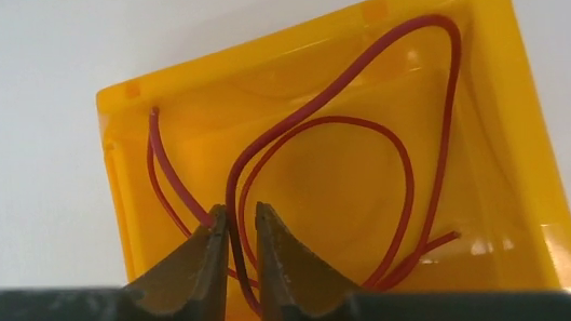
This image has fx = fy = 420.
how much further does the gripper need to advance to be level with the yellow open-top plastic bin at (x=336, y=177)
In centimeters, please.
4.2
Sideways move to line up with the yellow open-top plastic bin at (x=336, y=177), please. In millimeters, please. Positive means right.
45
